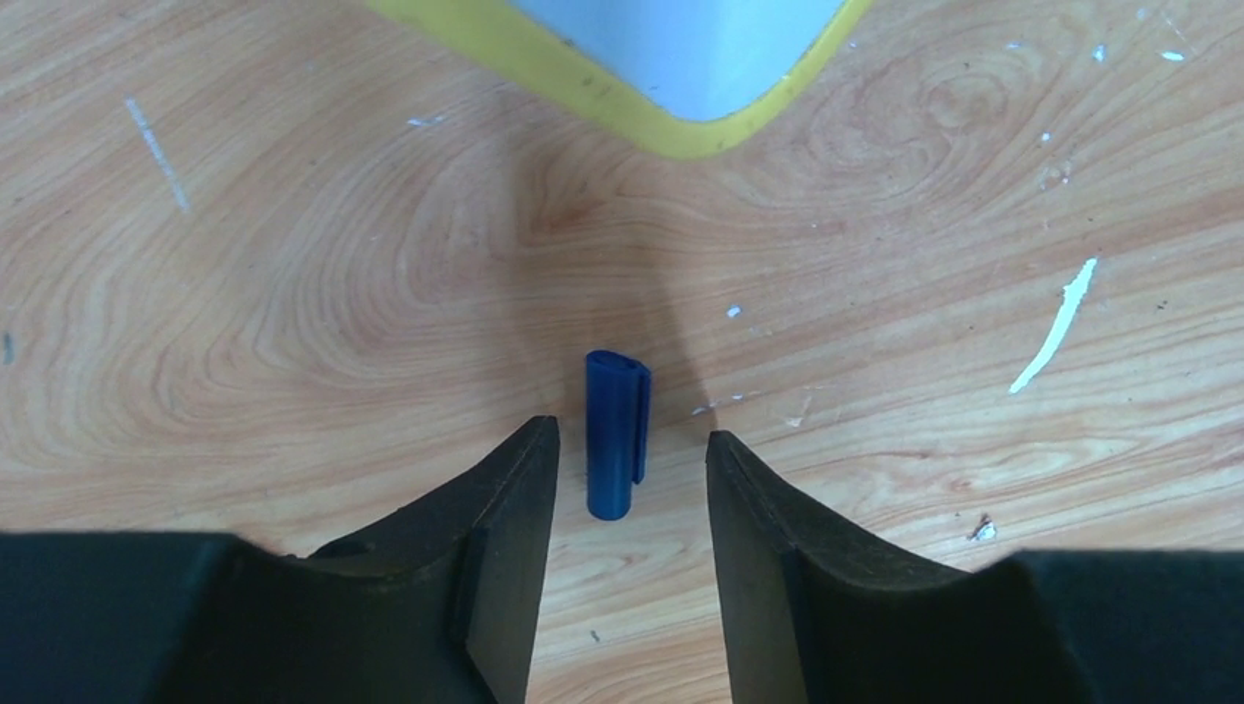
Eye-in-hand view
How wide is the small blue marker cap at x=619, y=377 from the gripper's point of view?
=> I'd put it at 0.5 inches.
